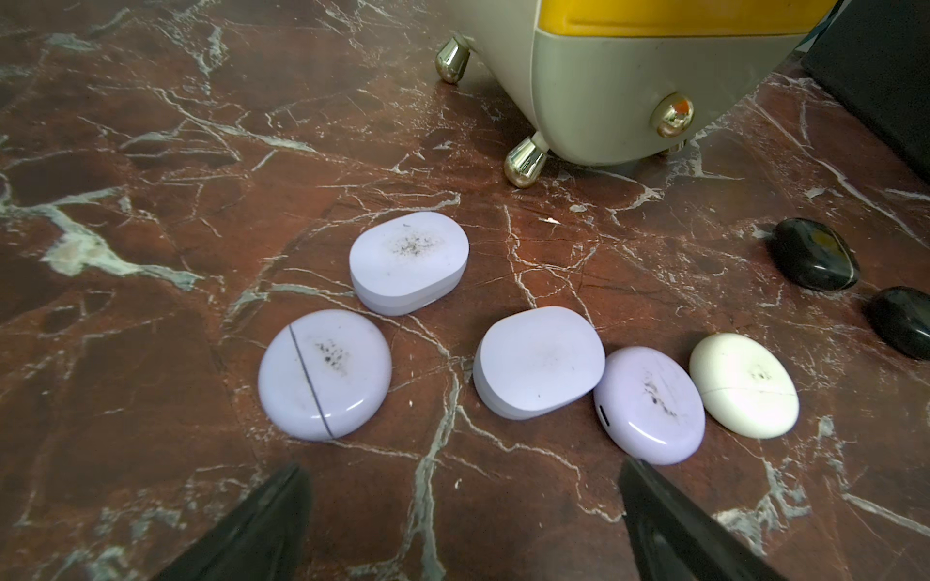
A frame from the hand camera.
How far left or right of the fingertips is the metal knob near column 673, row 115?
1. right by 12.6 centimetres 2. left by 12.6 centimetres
1
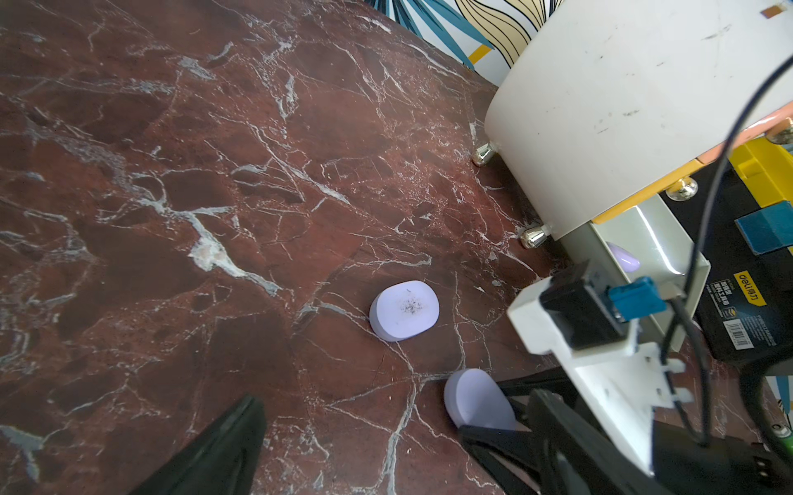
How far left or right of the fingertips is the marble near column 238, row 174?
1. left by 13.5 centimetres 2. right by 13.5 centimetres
1
